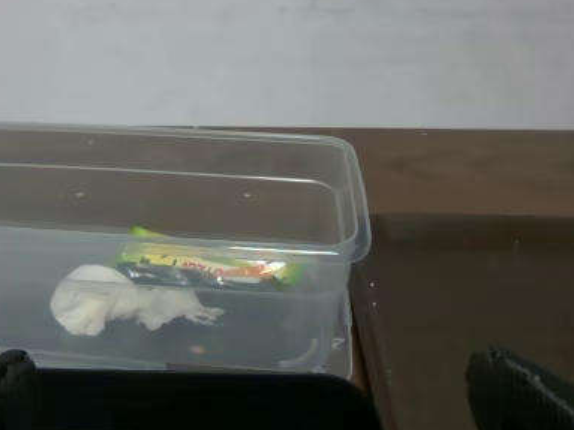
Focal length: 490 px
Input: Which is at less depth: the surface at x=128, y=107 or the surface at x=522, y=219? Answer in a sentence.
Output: Comparing how far the surface at x=128, y=107 and the surface at x=522, y=219 are from the camera, the nearer is the surface at x=522, y=219.
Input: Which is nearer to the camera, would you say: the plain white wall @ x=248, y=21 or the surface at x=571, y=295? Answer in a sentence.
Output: From the camera's viewpoint, the closer of the plain white wall @ x=248, y=21 and the surface at x=571, y=295 is the surface at x=571, y=295.
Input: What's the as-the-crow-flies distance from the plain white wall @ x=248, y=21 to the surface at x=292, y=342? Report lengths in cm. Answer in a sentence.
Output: The surface at x=292, y=342 lies at a distance from the plain white wall @ x=248, y=21 of about 37.7 centimeters.
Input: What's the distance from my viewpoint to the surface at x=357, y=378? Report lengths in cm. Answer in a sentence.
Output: From where the picture was taken, the surface at x=357, y=378 is about 29.2 centimeters away.
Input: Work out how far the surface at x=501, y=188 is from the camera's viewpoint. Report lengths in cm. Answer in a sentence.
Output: The estimated depth of the surface at x=501, y=188 from the camera is 50.1 centimeters.
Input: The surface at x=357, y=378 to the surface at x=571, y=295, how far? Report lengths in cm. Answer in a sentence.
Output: The actual distance between the surface at x=357, y=378 and the surface at x=571, y=295 is close to 18.7 centimeters.
